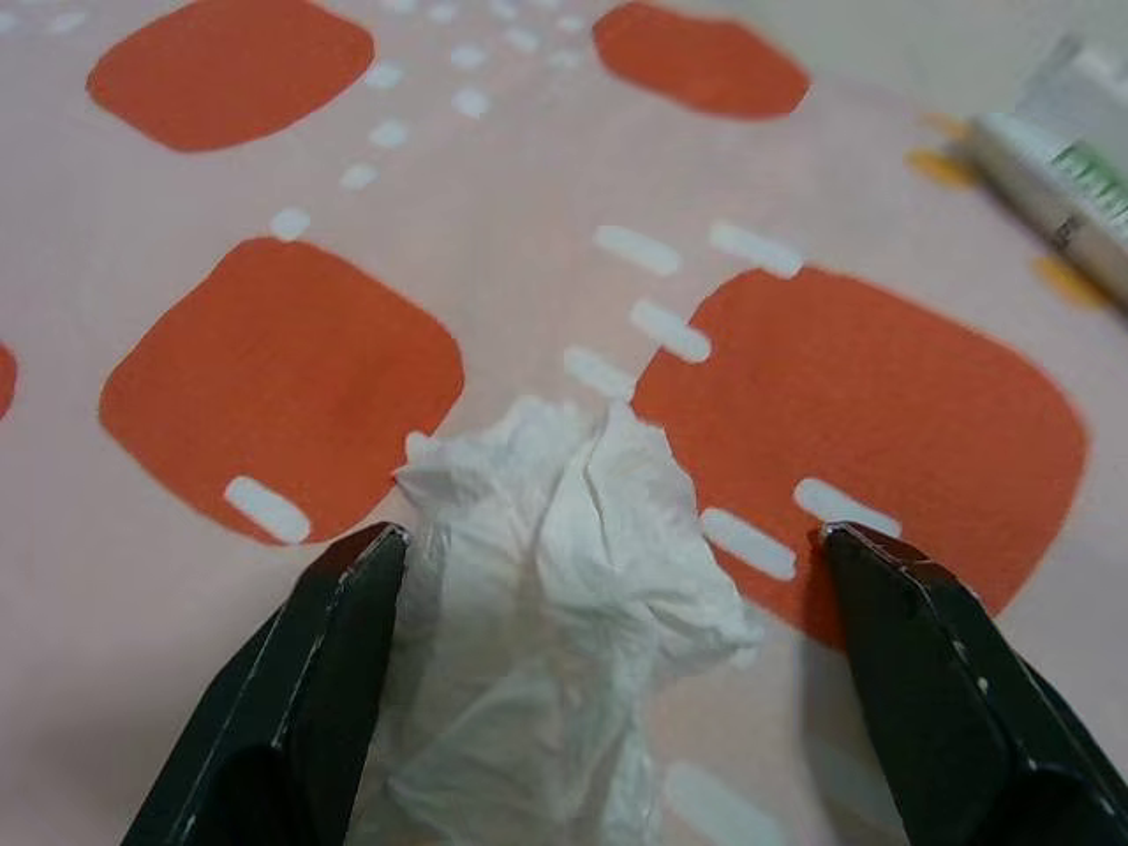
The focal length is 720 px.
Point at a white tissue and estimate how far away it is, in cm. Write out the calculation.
Pixel: (566, 589)
Opposite edges: (398, 613), (725, 656)
Size in pixels = sqrt((725 - 398)^2 + (656 - 613)^2) = 330 px
Physical size: about 4.6 cm
Depth = focal length * physical size / size in pixels = 720 * 4.6 / 330 = 10.0 cm
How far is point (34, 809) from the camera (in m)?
0.10
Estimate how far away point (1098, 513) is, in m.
0.11
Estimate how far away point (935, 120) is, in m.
0.16
